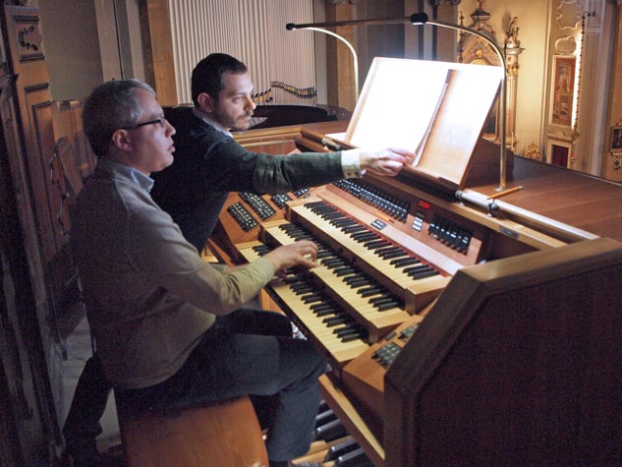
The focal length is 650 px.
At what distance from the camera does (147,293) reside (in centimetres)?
186

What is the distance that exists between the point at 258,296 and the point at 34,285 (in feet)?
3.89

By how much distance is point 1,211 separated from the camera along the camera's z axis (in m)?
2.26

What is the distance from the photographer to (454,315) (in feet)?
5.04

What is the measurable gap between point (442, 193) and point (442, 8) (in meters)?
7.66

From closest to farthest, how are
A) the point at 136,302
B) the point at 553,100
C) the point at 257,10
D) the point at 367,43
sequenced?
the point at 136,302
the point at 257,10
the point at 367,43
the point at 553,100

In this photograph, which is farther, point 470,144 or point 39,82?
point 39,82

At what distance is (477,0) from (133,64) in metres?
7.89

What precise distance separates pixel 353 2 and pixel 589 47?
5505 millimetres

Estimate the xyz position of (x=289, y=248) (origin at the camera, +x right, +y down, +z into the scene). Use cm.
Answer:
(-8, 5, 232)

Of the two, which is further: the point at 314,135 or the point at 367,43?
the point at 367,43

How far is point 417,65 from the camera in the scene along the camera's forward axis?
2.73 m

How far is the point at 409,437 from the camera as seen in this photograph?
5.26ft

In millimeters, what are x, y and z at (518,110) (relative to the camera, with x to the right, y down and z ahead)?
(4186, -2480, 12914)

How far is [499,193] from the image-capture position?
2.24 meters

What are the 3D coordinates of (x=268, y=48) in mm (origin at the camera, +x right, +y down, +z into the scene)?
(-486, -2133, 7473)

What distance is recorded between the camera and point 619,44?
11.2 metres

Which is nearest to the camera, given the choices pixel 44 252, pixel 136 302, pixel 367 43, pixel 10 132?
pixel 136 302

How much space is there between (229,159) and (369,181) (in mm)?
780

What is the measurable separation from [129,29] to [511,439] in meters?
5.27

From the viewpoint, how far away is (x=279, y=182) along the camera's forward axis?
95.5 inches

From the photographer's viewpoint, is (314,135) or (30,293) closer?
(30,293)

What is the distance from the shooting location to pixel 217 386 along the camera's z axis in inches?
78.6
